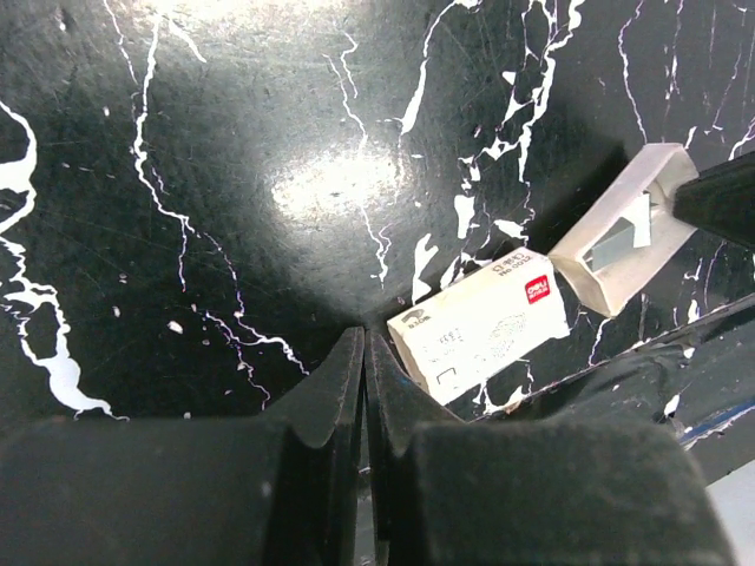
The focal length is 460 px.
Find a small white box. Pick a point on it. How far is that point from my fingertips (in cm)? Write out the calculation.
Where the fingertips would meet: at (363, 343), depth ≈ 14.9 cm
Small white box: at (470, 330), depth ≈ 14.4 cm
Forward = object depth - fingertip depth = 14.4 - 14.9 = -0.5 cm
Right of the fingertips ≈ 3.3 cm
Down from the fingertips ≈ -0.4 cm
Total distance = sqrt(forward^2 + right^2 + down^2) = sqrt((-0.5)^2 + 3.3^2 + (-0.4)^2) = 3.4 cm
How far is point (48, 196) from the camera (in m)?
0.105
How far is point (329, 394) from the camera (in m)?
0.094
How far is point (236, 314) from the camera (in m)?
0.133
